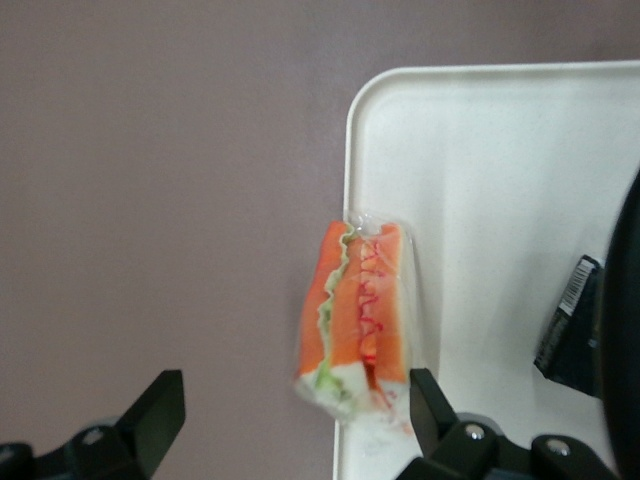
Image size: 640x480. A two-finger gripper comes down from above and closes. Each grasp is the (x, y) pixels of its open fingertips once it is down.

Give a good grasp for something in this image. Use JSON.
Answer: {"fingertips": [[286, 315], [432, 332]]}

